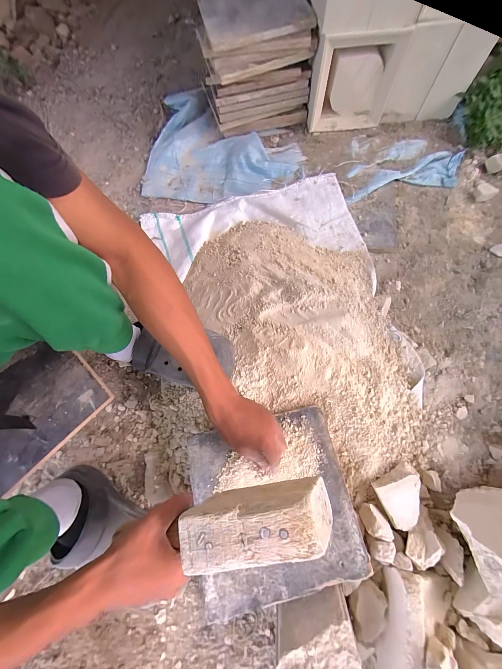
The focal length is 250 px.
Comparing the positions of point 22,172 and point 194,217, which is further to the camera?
point 194,217

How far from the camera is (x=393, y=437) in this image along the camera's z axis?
448mm

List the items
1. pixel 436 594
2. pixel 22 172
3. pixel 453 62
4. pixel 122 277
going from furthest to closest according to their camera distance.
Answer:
pixel 453 62 > pixel 436 594 > pixel 122 277 > pixel 22 172

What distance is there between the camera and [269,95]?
2.323 ft

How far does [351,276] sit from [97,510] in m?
0.65

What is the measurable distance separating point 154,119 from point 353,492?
3.635 feet

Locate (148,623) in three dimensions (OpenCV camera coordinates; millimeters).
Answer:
(-166, 468, 409)

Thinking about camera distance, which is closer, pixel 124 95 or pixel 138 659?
pixel 138 659

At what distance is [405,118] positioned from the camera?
2.462ft

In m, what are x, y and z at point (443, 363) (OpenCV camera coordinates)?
(0.387, 0.057, 0.508)

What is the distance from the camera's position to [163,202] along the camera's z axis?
70.3 cm

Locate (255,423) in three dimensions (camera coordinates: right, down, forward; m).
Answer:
(0.006, 0.126, 0.358)

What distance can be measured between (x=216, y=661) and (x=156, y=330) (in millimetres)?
530

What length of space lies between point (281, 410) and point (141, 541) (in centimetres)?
27.3

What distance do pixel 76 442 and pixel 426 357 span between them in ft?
2.36

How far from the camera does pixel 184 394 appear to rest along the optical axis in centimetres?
50.2

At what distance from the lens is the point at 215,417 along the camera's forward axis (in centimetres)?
35.3

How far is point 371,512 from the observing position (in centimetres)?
40.7

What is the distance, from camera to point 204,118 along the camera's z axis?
2.457 ft

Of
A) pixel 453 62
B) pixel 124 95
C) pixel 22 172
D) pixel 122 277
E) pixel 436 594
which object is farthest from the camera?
pixel 124 95

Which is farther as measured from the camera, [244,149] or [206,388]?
[244,149]

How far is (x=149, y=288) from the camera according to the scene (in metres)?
0.29

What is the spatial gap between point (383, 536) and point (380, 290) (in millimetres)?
470
